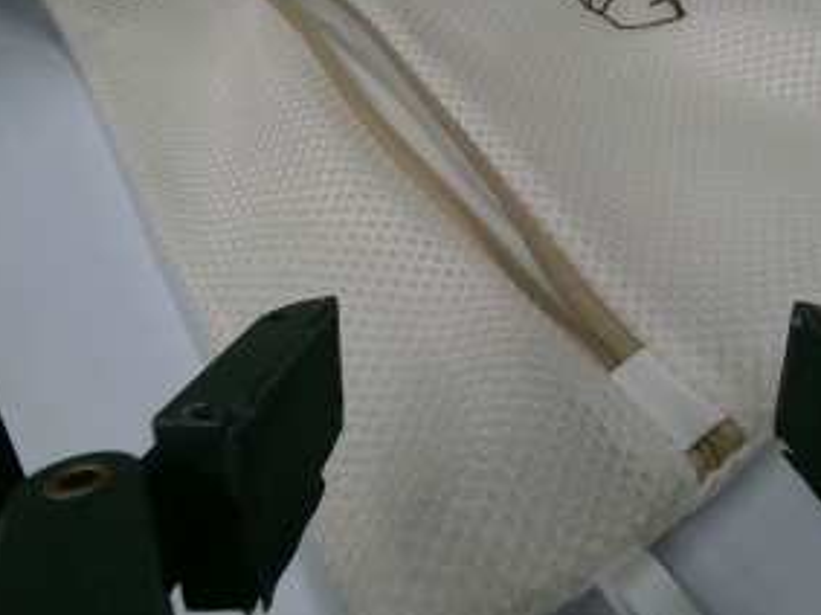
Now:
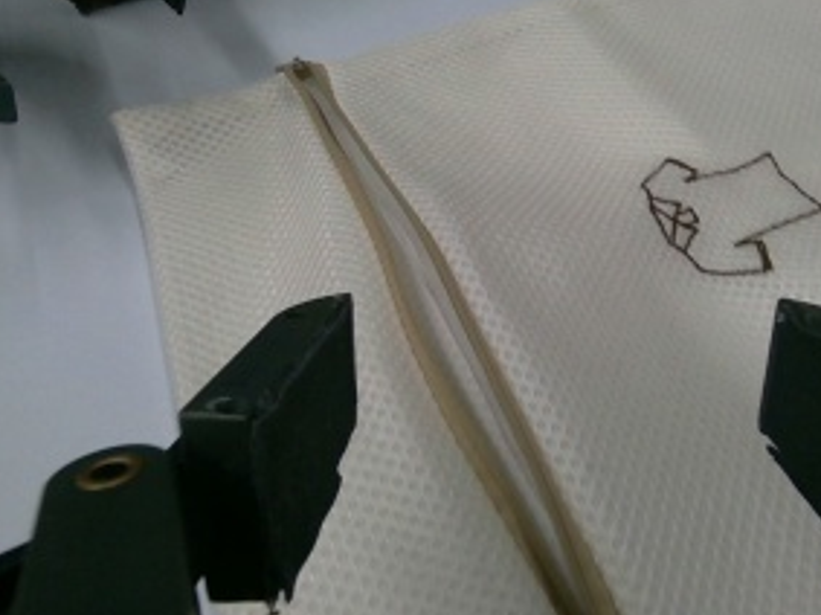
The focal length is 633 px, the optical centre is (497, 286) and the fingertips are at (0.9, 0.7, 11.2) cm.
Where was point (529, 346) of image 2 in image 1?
[479, 99]
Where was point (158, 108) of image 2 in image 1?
out of view
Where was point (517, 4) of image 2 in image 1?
out of view
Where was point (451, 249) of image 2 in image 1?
[392, 31]
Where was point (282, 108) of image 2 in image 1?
out of view
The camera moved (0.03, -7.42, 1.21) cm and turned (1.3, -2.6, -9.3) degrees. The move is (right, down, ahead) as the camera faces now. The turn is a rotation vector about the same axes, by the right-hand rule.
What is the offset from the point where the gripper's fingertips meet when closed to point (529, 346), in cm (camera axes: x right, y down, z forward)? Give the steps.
In image 1: (479, 99)
Lens distortion: small
With the camera's turn undone = (479, 99) rotated by (-1.3, 2.6, 9.3) degrees = (537, 116)
Shift in y = 116 − 346 = -230 px
Pixels from centre = 116 − 286 = -170 px
Depth = (focal length × move down − pixels from centre × move ahead) ÷ shift = (633 × (-7.42) − (-170) × 1.21) ÷ (-230) = (-4696.86 − (-205.7)) ÷ (-230) = -4491.16 ÷ (-230) = 19.5 cm
Right of the camera = (x − centre x) × depth ÷ focal length = (529 − 497) × 19.5 ÷ 633 = 1.0 cm
Down from the camera = (y − centre y) × depth ÷ focal length = (346 − 286) × 19.5 ÷ 633 = 1.8 cm
Offset = (right, down, depth) − fingertips = (1.0, 1.8, 19.5) − (0.9, 0.7, 11.2) = (0.1, 1.1, 8.3) cm
Between the fingers? no
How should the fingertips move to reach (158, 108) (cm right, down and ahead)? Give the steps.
In image 1: out of view, so can't triangulate
Estimated depth ≈ 25.6 cm
Right of the camera ≈ -13.9 cm
Down from the camera ≈ -7.3 cm
Offset = (right, down, depth) − fingertips = (-13.9, -7.3, 25.6) − (0.9, 0.7, 11.2) = (-14.8, -8.0, 14.4) cm
Between the fingers? no
